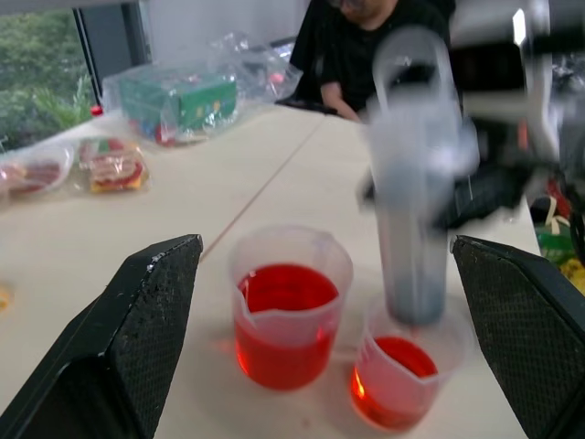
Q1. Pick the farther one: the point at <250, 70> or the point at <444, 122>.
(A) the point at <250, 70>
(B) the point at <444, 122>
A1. A

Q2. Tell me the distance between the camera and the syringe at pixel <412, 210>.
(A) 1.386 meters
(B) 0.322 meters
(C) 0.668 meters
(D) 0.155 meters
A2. D

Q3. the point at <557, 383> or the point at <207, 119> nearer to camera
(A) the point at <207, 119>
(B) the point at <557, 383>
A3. B

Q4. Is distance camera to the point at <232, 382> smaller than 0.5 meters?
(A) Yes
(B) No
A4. A

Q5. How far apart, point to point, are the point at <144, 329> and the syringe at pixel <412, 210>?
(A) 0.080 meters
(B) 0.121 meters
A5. B

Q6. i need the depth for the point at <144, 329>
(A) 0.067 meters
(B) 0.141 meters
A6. A

